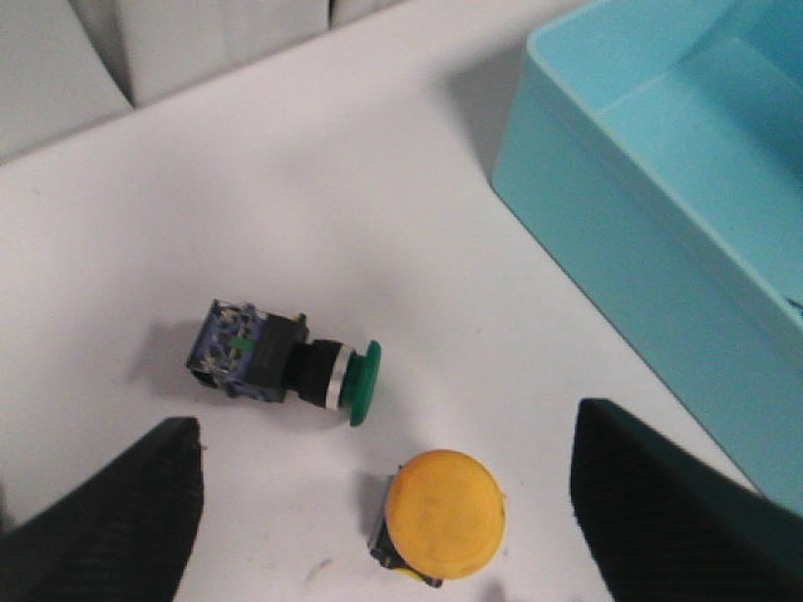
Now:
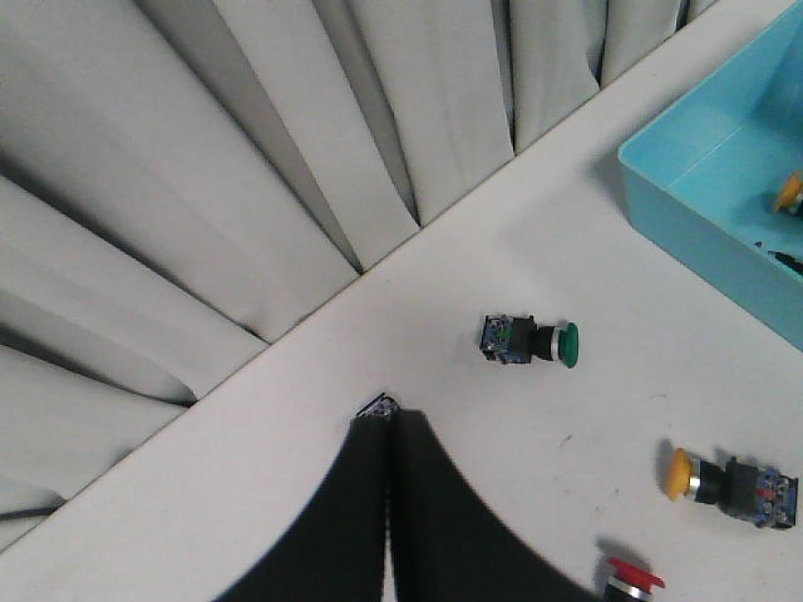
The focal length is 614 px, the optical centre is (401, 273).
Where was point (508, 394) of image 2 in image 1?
[228, 458]
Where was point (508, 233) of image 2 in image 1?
[293, 155]
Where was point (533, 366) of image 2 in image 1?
[286, 409]
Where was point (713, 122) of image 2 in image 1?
[650, 52]
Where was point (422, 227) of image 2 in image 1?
[135, 106]
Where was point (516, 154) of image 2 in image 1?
[331, 27]
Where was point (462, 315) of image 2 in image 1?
[173, 284]
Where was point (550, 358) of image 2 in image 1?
[321, 403]
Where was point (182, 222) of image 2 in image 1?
out of view
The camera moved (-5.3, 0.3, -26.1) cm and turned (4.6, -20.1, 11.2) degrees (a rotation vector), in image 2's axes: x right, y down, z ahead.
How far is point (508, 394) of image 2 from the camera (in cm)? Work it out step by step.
Match in image 1: (228, 458)
Lens distortion: small
Corrected for the turn = (228, 458) rotated by (-4.6, 20.1, -11.2) degrees = (489, 517)
Parallax in y = 517 - 394 = 123 px
Pixels from centre = 517 - 273 = 244 px
Depth = (focal length * move down - pixels from centre * move ahead) / parallax = (614 * 0.3 - 244 * (-26.1)) / 123 = (184.2 - (-6368.4)) / 123 = 6552.6 / 123 = 53.3 cm
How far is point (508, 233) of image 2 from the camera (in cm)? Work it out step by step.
Match in image 1: (293, 155)
Lens distortion: small
Corrected for the turn = (293, 155) rotated by (-4.6, 20.1, -11.2) degrees = (493, 208)
Parallax in y = 208 - 233 = -25 px
Pixels from centre = 208 - 273 = -65 px
Depth = (focal length * move down - pixels from centre * move ahead) / parallax = (614 * 0.3 - (-65) * (-26.1)) / (-25) = (184.2 - 1696.5) / (-25) = -1512.3 / (-25) = 60.5 cm
